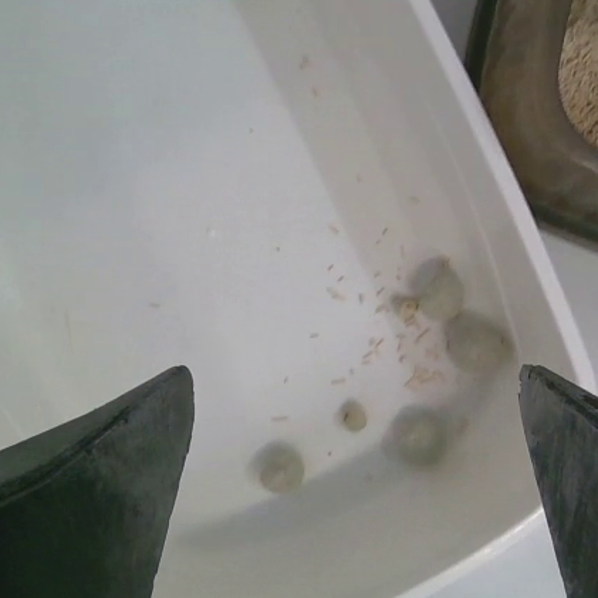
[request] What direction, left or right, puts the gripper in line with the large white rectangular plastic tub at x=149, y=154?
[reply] Left for the large white rectangular plastic tub at x=149, y=154.
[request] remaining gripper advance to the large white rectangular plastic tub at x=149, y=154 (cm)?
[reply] Around 23.0 centimetres forward.
